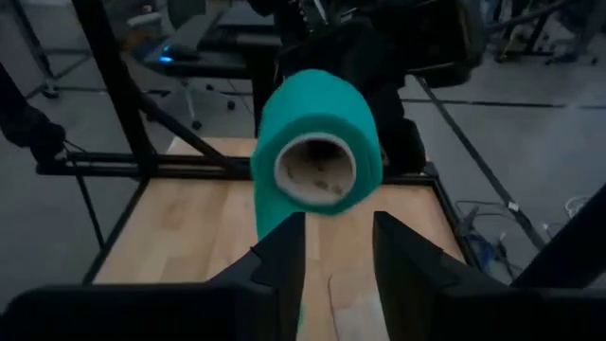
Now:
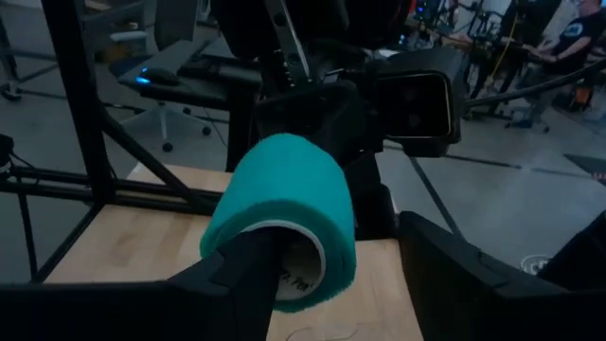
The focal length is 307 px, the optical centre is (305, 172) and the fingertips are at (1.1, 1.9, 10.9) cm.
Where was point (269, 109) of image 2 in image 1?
[292, 56]
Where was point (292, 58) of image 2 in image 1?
[307, 4]
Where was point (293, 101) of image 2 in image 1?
[313, 45]
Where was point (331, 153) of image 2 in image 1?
[352, 83]
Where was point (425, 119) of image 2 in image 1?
[443, 46]
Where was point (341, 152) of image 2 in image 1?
[362, 86]
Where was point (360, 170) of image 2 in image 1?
[382, 102]
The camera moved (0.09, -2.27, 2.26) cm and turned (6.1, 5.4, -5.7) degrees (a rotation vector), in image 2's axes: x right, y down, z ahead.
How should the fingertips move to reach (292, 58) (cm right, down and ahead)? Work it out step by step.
Match in image 1: (307, 4)
Lens distortion: small, but the shift is too small to rely on once the turn is undone
Depth by eye ~ 17.3 cm
Right of the camera = (x - centre x) * depth / focal length = (292 - 305) * 17.3 / 307 = -0.7 cm
Down from the camera = (y - centre y) * depth / focal length = (58 - 172) * 17.3 / 307 = -6.4 cm
Offset = (right, down, depth) - fingertips = (-0.7, -6.4, 17.3) - (1.1, 1.9, 10.9) = (-1.8, -8.3, 6.4) cm
Would the fingertips close on that exact spot? no
